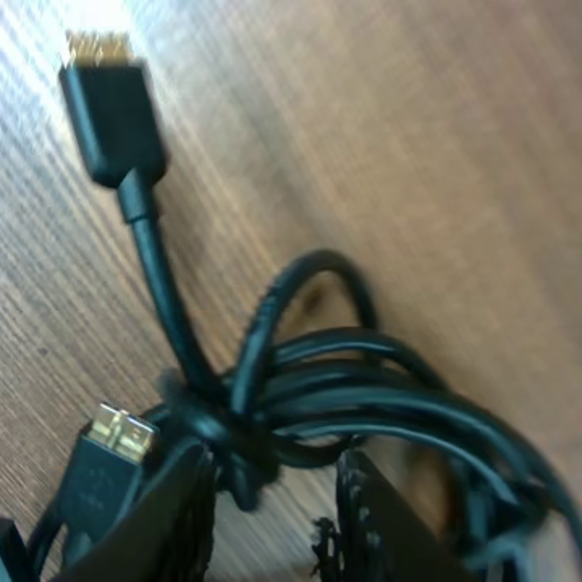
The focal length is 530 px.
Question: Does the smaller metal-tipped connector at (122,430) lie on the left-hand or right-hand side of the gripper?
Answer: Left.

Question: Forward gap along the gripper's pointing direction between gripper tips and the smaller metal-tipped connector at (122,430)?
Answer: 1.2 inches.

